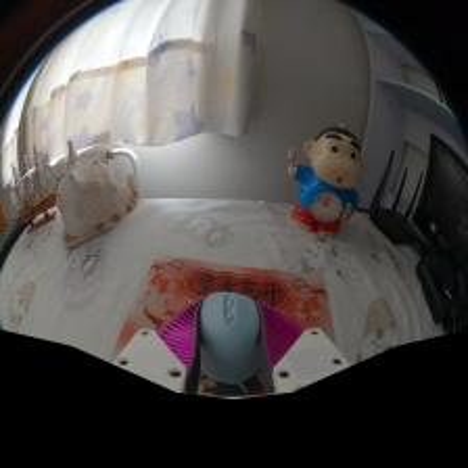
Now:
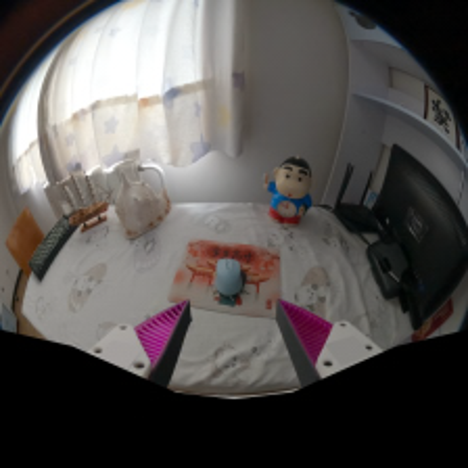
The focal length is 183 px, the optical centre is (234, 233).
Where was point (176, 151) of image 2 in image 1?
[154, 122]
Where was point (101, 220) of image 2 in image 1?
[48, 218]
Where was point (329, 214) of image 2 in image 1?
[367, 220]
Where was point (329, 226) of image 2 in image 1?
[372, 237]
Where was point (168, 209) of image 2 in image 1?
[131, 206]
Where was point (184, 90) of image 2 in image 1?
[177, 45]
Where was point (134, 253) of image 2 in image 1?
[67, 273]
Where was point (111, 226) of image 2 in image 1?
[55, 227]
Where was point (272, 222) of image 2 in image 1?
[301, 230]
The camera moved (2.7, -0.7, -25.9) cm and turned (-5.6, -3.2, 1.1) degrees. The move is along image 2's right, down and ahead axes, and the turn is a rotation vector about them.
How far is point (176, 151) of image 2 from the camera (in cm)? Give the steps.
Match in image 1: (154, 122)
Lens distortion: too large to triangulate
Depth by eye ≈ 60.7 cm
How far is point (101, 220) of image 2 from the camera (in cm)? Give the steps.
Match in image 1: (48, 218)
Lens distortion: too large to triangulate
Depth by eye ≈ 55.8 cm
